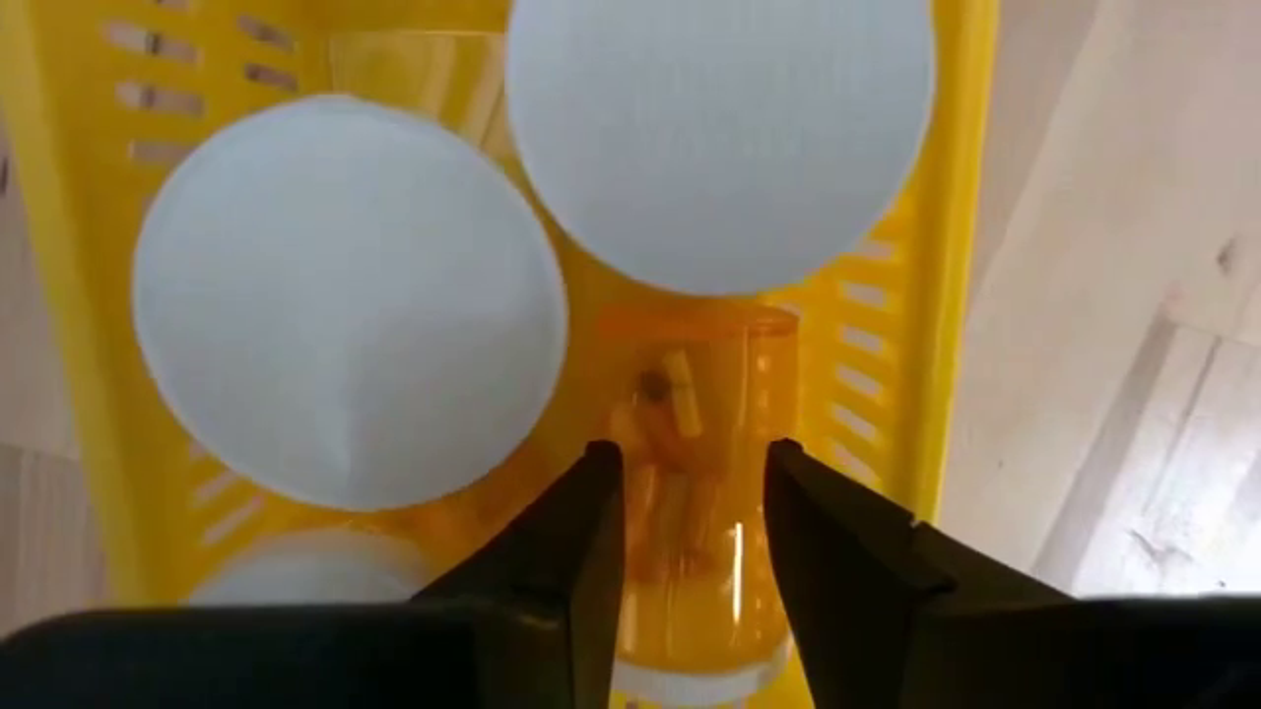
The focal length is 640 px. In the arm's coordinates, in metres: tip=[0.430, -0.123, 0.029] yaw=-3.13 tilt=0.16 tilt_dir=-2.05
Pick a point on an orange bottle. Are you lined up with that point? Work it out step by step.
Orange bottle: pixel (694, 422)
Going straight down, the gripper lands at: (703, 466)
Gap right in the image ≈ -0.002 m
Gap up in the image ≈ 0.009 m
Image right, in the arm's axes = (cos(yaw), sin(yaw)) = (cos(-3.13), sin(-3.13)) = (-1.000, -0.012)
Image up, in the arm's axes = (-sin(yaw), cos(yaw)) = (0.012, -1.000)
Move = gap right × image right + gap up × image up = -0.002 × (-1.000, -0.012) + 0.009 × (0.012, -1.000) = (0.002, -0.009) m
Goal = tip + move = (0.430, -0.123) + (0.002, -0.009) = (0.432, -0.132) m
Distance to move = √(0.002² + (-0.009)²) = 0.009 m
Lined up (within 0.02 m)? 0.009 < 0.02, so yes
